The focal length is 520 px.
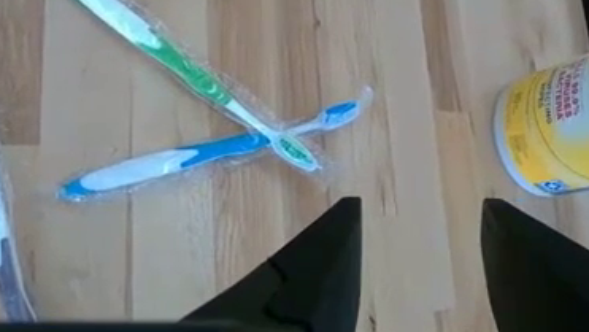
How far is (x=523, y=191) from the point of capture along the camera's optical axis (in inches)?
16.52

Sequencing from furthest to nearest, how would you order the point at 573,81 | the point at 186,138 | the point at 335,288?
1. the point at 573,81
2. the point at 186,138
3. the point at 335,288

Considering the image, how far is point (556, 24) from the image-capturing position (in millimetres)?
478

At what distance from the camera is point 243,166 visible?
0.33 meters

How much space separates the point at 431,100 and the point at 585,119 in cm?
11.5

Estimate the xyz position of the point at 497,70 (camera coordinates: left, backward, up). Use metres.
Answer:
(-0.180, -0.432, 0.084)

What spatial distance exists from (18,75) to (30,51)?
14mm

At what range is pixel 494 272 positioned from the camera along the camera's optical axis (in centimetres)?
9.2

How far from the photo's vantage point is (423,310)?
36.0 cm

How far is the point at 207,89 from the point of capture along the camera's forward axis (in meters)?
0.32

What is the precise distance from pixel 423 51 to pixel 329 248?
1.148ft

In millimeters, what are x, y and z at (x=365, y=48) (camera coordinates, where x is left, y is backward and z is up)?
(-54, -378, 88)

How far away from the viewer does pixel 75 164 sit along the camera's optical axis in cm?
29.0

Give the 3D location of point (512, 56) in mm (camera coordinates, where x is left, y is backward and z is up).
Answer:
(-199, -443, 100)

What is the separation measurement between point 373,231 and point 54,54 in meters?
0.22

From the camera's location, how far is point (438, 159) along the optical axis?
389 millimetres

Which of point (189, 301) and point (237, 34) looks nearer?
point (189, 301)

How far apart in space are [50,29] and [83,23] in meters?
0.02

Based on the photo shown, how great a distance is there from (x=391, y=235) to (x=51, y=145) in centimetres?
21.4

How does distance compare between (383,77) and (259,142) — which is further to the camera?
(383,77)

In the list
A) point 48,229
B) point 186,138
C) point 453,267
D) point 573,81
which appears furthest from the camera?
point 453,267

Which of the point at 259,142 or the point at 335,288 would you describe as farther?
the point at 259,142

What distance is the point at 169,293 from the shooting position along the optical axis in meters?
0.30
